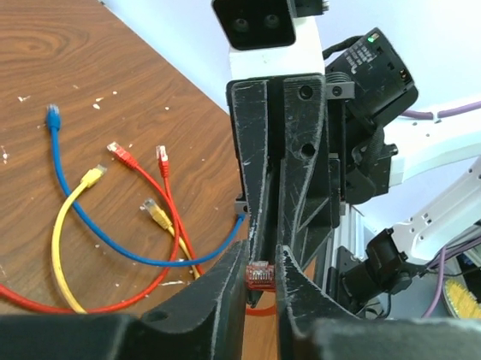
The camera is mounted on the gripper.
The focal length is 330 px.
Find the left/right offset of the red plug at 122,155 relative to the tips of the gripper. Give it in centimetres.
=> Left 19.7 centimetres.
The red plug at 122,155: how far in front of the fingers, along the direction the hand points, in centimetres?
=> 25.2 centimetres.
